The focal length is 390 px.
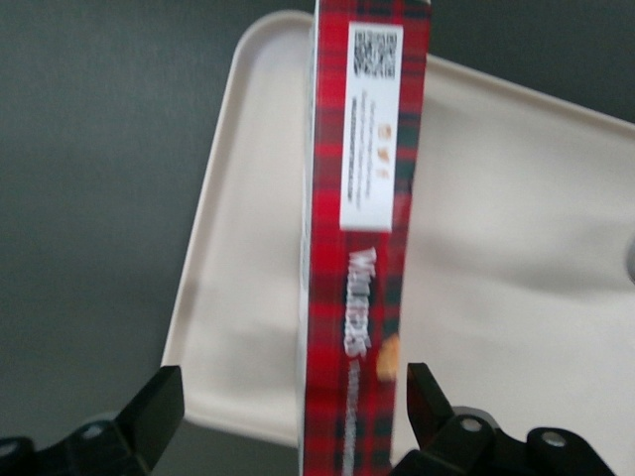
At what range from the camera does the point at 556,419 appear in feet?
0.926

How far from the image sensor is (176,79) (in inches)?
9.21

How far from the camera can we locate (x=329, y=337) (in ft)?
0.523

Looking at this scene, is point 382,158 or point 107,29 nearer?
point 382,158

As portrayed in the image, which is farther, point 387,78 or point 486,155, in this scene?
point 486,155

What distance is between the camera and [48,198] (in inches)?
9.54

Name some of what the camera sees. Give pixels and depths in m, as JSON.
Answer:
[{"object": "white label panel", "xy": [373, 129], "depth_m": 0.147}]

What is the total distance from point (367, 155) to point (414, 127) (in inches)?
0.82

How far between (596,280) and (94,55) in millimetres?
356

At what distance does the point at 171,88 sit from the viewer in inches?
9.24

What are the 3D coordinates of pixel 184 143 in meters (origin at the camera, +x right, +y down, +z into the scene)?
(-0.085, -0.063, 0.240)

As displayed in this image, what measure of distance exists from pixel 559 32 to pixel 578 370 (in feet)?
0.751

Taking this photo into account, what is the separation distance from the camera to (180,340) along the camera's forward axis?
258 mm

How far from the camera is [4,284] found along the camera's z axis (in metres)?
0.251

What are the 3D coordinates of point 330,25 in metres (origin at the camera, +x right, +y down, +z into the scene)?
(0.004, -0.079, 0.139)

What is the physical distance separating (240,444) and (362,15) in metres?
0.279

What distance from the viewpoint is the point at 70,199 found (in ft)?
0.798

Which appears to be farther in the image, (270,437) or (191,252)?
(270,437)
